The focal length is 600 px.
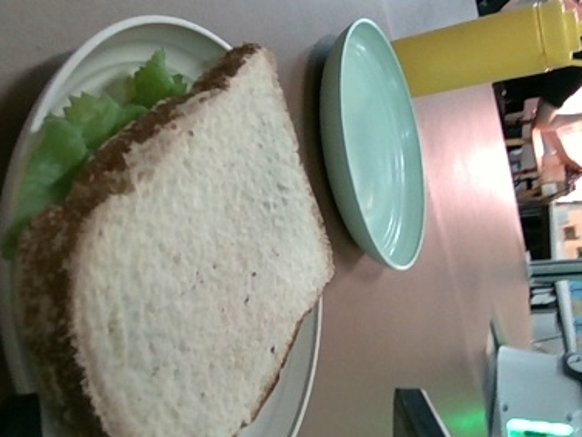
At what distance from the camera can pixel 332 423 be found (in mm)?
391

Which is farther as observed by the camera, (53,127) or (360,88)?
(360,88)

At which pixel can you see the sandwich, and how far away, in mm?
[176, 304], 171 mm

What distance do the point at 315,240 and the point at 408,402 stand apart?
4.62 inches

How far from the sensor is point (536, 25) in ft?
1.776

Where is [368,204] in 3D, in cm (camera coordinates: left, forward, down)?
(-6.2, 49.3, -1.2)

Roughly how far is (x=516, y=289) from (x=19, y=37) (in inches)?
48.78

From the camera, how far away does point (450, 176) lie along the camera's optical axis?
0.828 m

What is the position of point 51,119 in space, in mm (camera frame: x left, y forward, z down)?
(72, 175, -30)

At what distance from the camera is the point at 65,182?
0.171m

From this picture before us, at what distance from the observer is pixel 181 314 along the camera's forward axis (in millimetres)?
172

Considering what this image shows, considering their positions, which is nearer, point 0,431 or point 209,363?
point 0,431

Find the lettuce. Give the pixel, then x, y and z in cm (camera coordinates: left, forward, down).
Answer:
[84, 133], at (6.3, 17.9, -2.6)

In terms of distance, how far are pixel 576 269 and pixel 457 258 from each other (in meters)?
0.978

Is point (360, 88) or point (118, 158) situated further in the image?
point (360, 88)

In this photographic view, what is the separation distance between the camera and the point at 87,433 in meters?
0.149

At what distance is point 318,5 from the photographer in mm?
461

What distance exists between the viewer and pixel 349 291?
17.58 inches

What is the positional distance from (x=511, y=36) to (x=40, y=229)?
0.513 m
